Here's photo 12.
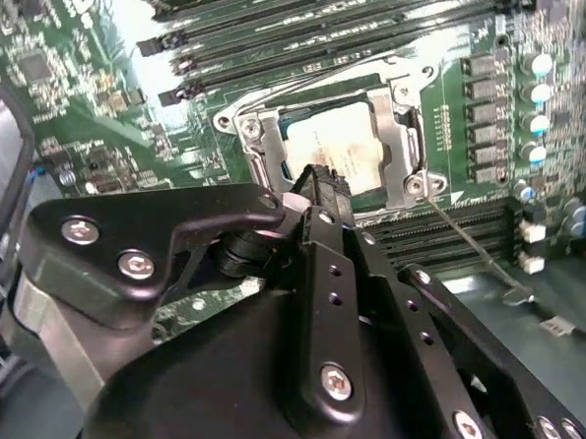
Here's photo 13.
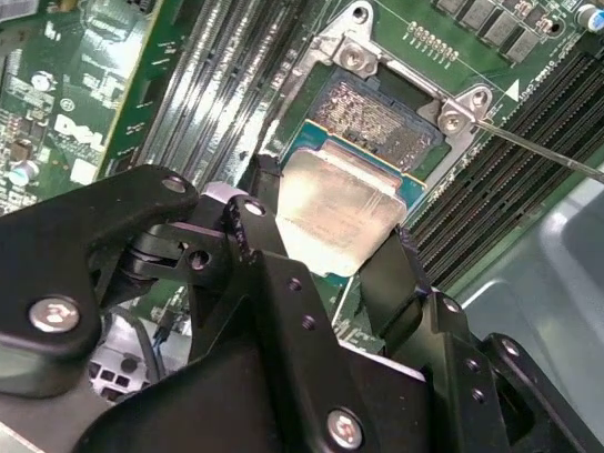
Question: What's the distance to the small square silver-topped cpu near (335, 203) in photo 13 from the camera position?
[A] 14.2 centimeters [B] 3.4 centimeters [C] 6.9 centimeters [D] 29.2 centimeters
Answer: [A] 14.2 centimeters

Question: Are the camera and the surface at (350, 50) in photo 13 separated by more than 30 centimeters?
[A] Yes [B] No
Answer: [B] No

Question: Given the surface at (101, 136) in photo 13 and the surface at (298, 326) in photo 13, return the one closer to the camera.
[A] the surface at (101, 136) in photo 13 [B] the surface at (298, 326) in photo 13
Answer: [B] the surface at (298, 326) in photo 13

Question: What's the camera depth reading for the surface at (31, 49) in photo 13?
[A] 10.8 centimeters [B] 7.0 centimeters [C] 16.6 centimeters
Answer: [C] 16.6 centimeters

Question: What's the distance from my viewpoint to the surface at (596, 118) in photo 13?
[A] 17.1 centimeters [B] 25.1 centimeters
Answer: [A] 17.1 centimeters

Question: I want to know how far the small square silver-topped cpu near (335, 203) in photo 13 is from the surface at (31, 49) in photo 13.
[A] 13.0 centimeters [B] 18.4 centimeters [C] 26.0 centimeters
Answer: [A] 13.0 centimeters

